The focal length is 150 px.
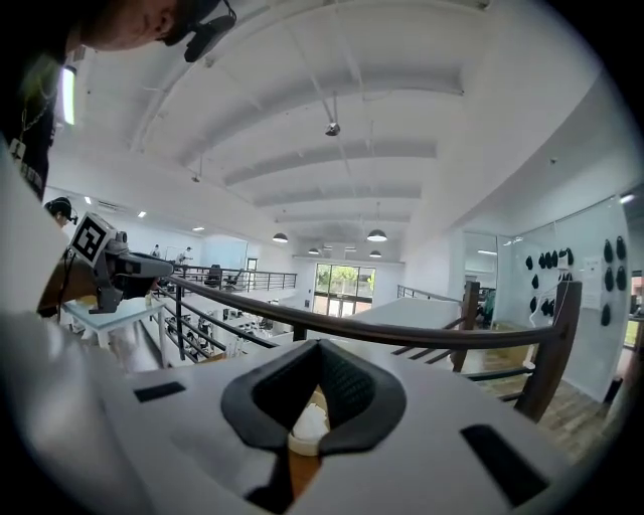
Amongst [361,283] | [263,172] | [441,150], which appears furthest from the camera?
[361,283]

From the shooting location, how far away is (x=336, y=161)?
3.064 meters

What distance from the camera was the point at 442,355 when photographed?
145.9cm

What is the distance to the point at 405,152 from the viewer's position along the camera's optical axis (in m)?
2.419

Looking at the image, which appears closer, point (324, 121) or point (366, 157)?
point (324, 121)

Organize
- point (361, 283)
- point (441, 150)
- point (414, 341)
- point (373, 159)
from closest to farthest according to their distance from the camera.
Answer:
1. point (414, 341)
2. point (441, 150)
3. point (373, 159)
4. point (361, 283)

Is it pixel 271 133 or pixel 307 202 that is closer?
pixel 271 133

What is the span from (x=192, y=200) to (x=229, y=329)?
4721 millimetres

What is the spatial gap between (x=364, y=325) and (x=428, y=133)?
3.283 metres

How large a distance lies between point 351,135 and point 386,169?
1263mm

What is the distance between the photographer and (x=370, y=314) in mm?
1867

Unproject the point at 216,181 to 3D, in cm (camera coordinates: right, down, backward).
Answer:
(-329.2, -245.5, -388.2)

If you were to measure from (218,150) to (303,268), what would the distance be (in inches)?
229.17

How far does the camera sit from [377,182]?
12.053 feet

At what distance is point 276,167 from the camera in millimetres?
3283

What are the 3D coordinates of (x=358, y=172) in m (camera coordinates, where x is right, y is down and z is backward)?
(0.889, -2.150, -3.378)

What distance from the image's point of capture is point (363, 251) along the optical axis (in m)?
6.713

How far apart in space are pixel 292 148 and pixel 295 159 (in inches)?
14.23

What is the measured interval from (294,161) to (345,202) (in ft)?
7.070

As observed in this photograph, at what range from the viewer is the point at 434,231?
9.084 feet

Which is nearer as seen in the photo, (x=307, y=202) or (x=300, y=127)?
(x=300, y=127)

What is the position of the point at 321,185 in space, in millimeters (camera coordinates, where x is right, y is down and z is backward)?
(-27, -2170, -4162)

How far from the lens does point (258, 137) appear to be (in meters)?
2.382
